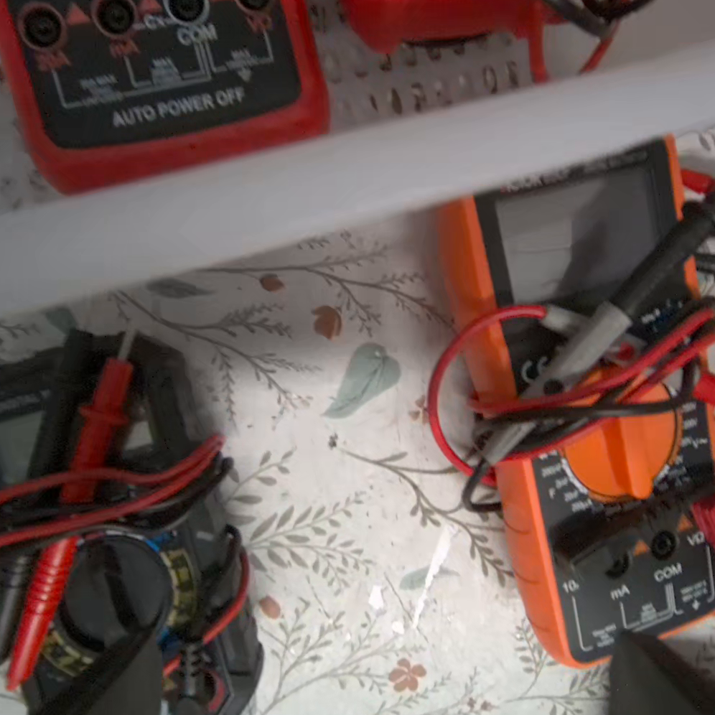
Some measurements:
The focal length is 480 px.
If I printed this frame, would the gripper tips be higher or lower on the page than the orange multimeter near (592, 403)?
lower
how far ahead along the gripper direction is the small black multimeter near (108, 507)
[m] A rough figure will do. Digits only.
0.04
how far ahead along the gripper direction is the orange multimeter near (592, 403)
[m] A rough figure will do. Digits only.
0.07
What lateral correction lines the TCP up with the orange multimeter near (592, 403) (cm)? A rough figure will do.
7 right
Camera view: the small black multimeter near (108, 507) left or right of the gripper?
left
